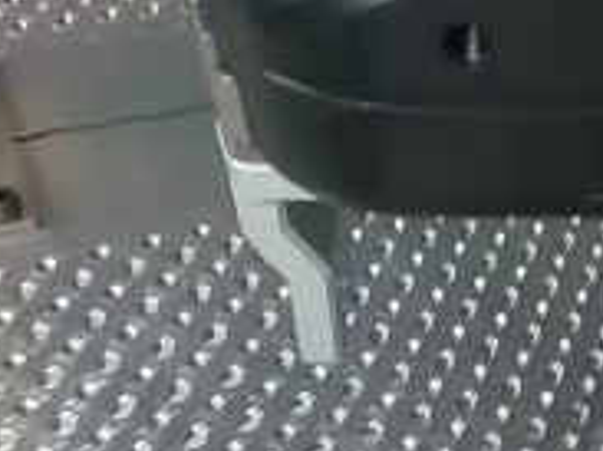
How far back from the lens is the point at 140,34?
I'd say 497 millimetres.
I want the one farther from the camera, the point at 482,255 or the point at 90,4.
The point at 90,4 is more distant.
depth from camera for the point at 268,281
Somewhere near 408 millimetres.
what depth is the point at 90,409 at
368 millimetres or so.
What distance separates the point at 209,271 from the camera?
About 412 millimetres from the camera.
